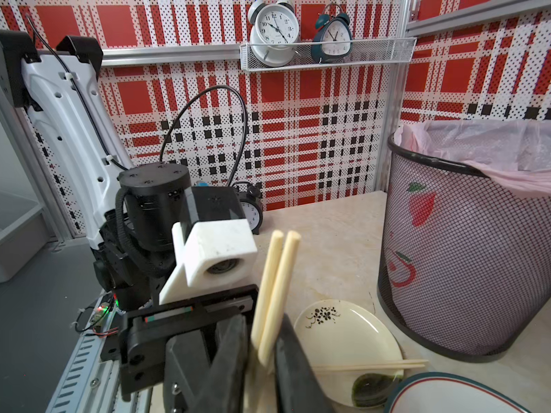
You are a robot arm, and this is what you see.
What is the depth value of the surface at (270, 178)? 0.761 metres
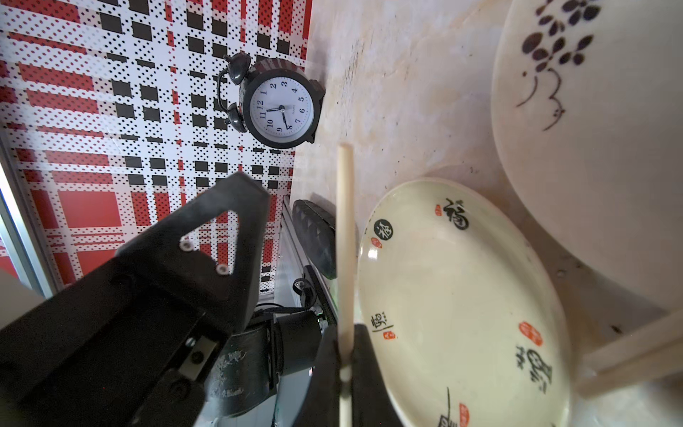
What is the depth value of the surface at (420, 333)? 0.171 metres
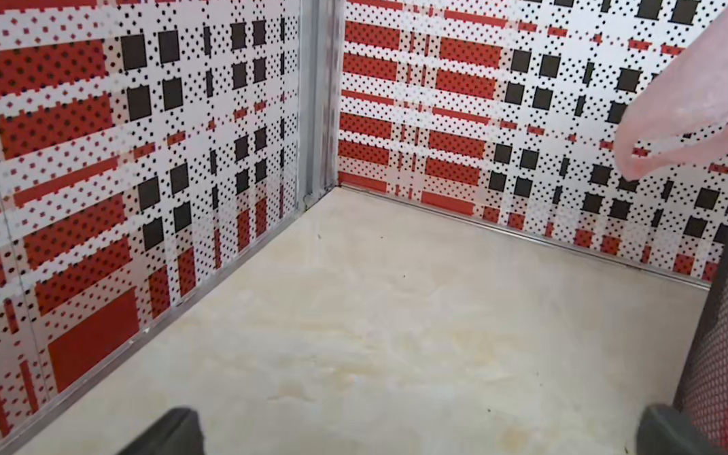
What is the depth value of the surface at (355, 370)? 0.328 metres
